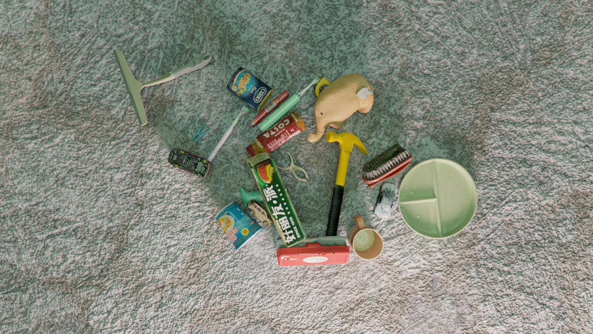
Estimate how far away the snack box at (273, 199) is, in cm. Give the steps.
Opposite edges: (256, 154), (294, 244)
Real size: about 26.0 cm
Size in pixels = sqrt((294 - 256)^2 + (244 - 154)^2) = 98 px
Focal length: about 430 px
Depth = focal length * real size / size in pixels = 430 * 26.0 / 98 = 114.1 cm
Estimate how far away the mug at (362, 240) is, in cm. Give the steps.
Opposite edges: (351, 227), (379, 255)
Real size: about 10.8 cm
Size in pixels = sqrt((379 - 351)^2 + (255 - 227)^2) = 40 px
Depth = focal length * real size / size in pixels = 430 * 10.8 / 40 = 116.1 cm
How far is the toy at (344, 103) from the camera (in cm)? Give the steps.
Opposite edges: (307, 135), (373, 96)
Real size: about 20.8 cm
Size in pixels = sqrt((373 - 307)^2 + (135 - 96)^2) = 77 px
Depth = focal length * real size / size in pixels = 430 * 20.8 / 77 = 116.2 cm
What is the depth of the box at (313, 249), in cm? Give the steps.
Opposite edges: (276, 251), (350, 249)
Real size: about 20.7 cm
Size in pixels = sqrt((350 - 276)^2 + (251 - 249)^2) = 74 px
Depth = focal length * real size / size in pixels = 430 * 20.7 / 74 = 120.3 cm
